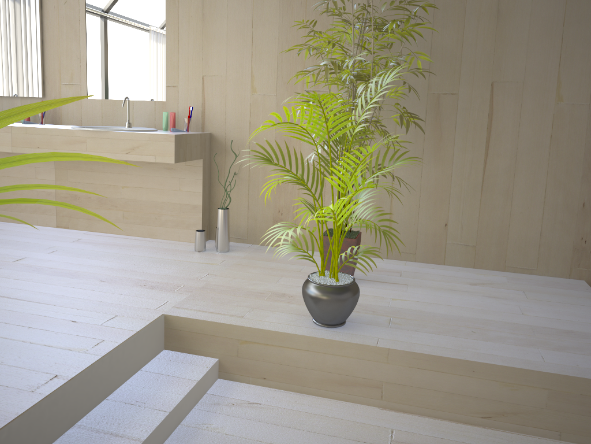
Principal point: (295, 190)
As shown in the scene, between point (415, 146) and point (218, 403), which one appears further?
point (415, 146)

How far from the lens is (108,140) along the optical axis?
10.6 ft

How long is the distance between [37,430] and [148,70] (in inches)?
104

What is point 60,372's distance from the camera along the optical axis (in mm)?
1782

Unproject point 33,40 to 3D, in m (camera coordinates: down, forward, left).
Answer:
(-1.14, 3.86, 1.98)

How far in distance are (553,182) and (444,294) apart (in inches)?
40.2

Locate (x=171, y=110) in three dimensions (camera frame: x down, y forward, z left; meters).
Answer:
(-0.58, 3.67, 0.89)

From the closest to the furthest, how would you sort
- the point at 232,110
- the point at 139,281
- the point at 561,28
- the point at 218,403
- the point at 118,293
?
the point at 218,403, the point at 118,293, the point at 139,281, the point at 561,28, the point at 232,110

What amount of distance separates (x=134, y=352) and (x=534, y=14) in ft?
9.20

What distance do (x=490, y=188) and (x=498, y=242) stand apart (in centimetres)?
35

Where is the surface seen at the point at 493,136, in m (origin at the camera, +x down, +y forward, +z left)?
(-0.34, 3.13, -1.21)

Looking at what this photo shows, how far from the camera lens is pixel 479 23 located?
307 cm

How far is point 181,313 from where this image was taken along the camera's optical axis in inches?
92.3

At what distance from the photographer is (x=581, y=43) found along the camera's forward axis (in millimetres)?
2940

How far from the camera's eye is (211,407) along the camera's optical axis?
6.78 feet

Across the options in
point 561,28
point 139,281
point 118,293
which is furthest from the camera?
point 561,28

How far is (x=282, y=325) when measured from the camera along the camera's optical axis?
7.38 ft

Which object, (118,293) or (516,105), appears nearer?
(118,293)

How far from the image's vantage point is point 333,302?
84.9 inches

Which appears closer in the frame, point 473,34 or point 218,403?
point 218,403

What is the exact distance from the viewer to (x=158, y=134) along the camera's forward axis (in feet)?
10.3

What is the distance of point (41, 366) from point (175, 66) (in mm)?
2347

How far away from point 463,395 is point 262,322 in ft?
2.88
